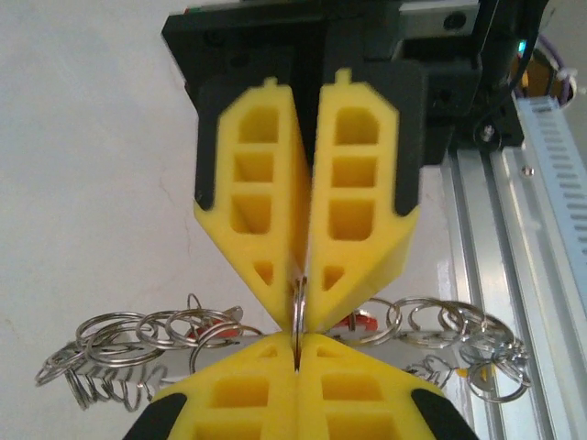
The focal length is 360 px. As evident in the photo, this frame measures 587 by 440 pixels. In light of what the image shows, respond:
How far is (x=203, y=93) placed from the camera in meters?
0.10

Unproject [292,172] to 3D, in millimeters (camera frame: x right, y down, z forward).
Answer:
(0, -12, 94)

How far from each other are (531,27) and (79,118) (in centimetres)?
45.7

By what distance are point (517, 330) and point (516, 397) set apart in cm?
4.7

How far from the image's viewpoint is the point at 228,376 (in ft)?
0.23

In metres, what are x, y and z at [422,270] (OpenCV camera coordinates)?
(0.102, 0.041, 0.285)

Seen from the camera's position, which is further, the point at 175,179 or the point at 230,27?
the point at 175,179

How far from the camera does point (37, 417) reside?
24.7 centimetres

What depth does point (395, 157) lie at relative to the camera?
8.6 centimetres

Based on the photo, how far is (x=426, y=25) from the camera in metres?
0.11

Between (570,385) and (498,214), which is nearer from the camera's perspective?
(570,385)

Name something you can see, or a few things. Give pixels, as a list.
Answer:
- keyring (297, 330)

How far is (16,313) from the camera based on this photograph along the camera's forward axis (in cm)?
28.8

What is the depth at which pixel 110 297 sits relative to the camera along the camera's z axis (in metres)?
0.29

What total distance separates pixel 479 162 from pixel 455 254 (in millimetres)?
104

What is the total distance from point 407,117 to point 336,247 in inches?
1.41

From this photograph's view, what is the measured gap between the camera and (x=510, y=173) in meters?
0.33

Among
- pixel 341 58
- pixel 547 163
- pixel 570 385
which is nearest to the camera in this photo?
pixel 341 58
